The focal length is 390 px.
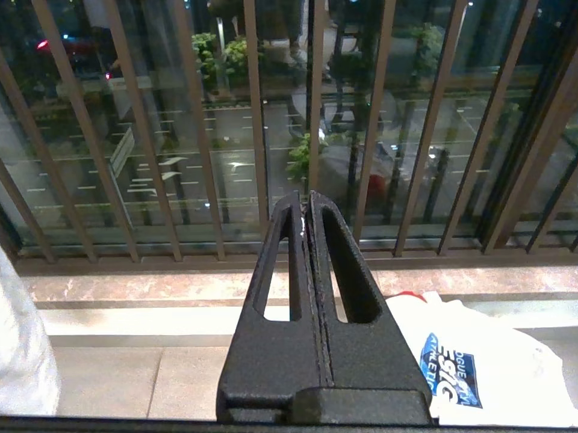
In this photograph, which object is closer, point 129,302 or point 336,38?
point 336,38

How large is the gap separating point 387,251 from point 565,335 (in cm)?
68.2

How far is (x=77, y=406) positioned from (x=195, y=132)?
3.033ft

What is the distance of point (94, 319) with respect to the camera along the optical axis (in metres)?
1.22

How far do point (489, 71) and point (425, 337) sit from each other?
1.925 feet

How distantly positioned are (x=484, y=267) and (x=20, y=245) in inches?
54.91

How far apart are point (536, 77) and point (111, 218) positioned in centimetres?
108.9

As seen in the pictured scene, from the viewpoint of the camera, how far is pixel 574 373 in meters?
1.25

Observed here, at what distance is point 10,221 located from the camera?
1.10 meters

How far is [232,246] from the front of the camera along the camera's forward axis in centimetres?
115.6

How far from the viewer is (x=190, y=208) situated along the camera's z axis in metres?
1.06

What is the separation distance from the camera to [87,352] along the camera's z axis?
127.4 centimetres

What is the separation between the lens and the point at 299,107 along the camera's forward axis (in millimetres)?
867

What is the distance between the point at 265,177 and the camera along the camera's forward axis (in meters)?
0.96

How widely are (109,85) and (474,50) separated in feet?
2.45

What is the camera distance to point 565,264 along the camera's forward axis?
1.19 metres

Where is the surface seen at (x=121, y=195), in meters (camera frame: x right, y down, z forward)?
(-0.446, -0.055, 1.019)

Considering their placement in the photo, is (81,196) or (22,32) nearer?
(22,32)

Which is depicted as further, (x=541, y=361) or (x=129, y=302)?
(x=129, y=302)

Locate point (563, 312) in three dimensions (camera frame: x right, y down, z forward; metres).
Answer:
(0.835, 0.294, 1.245)

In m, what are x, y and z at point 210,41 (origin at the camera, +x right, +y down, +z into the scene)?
(-0.155, -0.341, 0.760)
